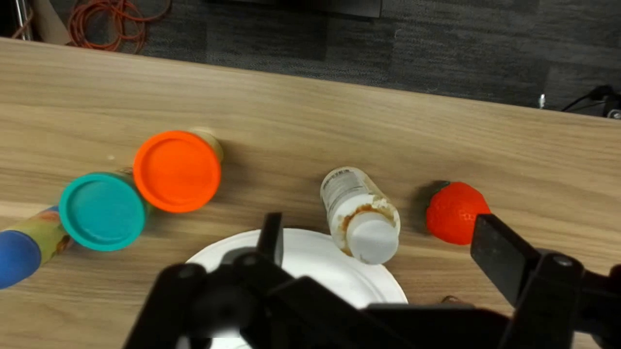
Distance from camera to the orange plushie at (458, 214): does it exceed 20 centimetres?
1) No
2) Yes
2) Yes
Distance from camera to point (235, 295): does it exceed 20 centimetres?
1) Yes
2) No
2) No
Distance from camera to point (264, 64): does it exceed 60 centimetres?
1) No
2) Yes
2) Yes
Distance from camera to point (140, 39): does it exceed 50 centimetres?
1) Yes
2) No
1) Yes
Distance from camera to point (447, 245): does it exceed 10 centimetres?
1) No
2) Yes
2) Yes
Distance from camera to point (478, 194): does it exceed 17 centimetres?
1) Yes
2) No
1) Yes
